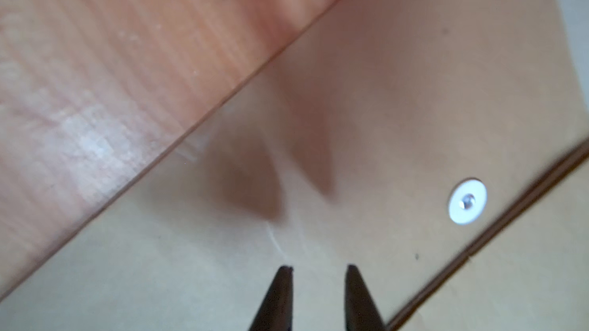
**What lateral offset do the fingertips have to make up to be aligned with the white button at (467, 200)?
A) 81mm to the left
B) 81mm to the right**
B

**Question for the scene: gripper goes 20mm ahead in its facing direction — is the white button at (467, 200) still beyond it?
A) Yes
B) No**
A

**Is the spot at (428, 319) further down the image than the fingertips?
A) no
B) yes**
B

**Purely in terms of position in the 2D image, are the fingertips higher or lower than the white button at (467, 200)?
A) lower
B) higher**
A

